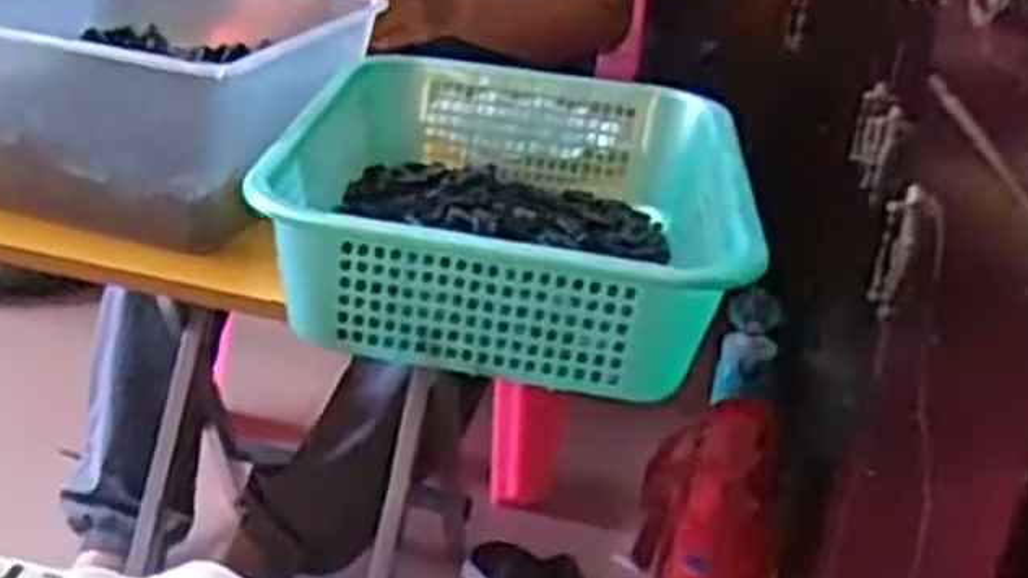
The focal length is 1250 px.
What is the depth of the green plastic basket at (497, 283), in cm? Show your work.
Edge pixels: (242, 194), (768, 260)
True size ≈ 36.4 cm
Size in pixels = √((768 - 242)² + (260 - 194)²) = 530 px
Depth = focal length × true size / size in pixels = 1250 × 36.4 / 530 = 85.8 cm
